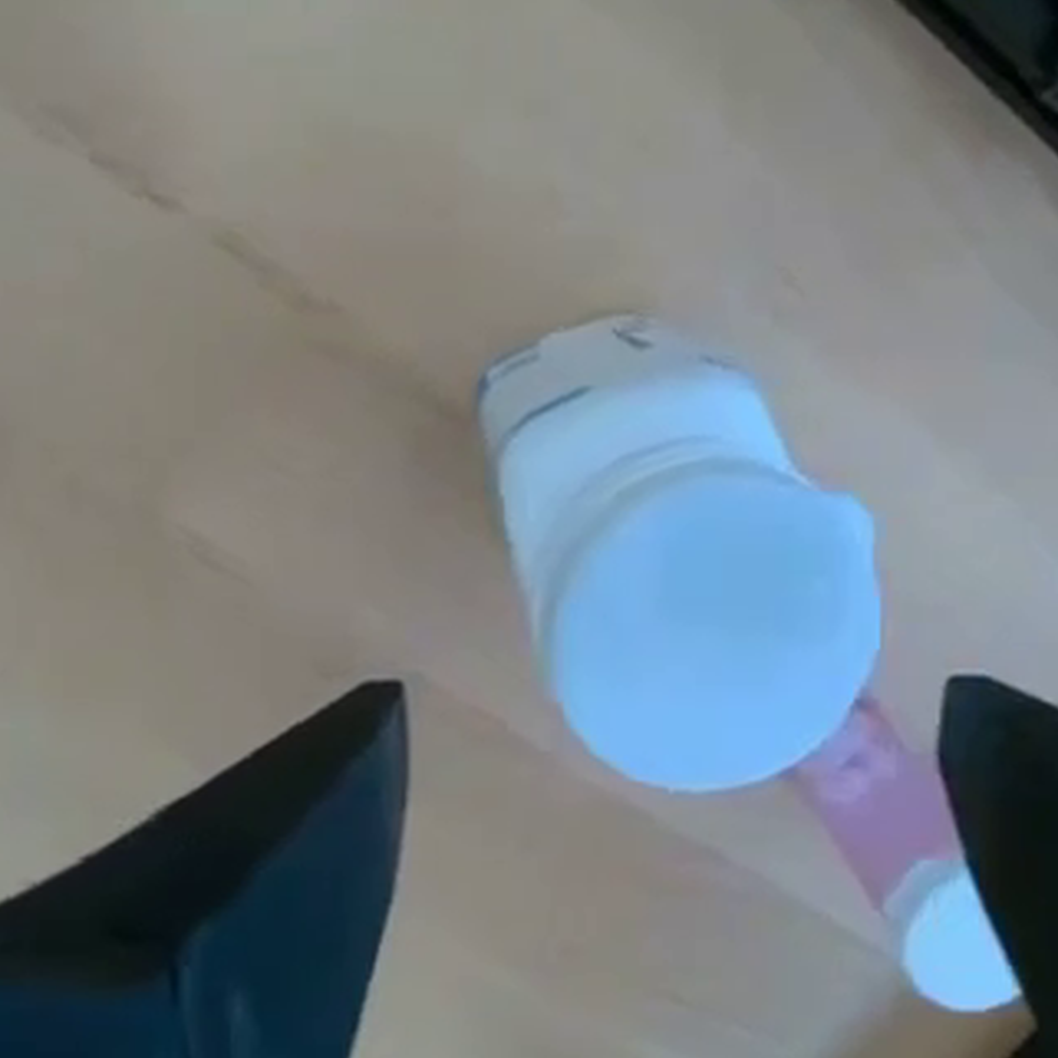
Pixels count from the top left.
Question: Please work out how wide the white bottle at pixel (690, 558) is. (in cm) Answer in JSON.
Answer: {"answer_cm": 3.9}

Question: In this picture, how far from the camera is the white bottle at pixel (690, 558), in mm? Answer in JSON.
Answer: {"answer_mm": 118}

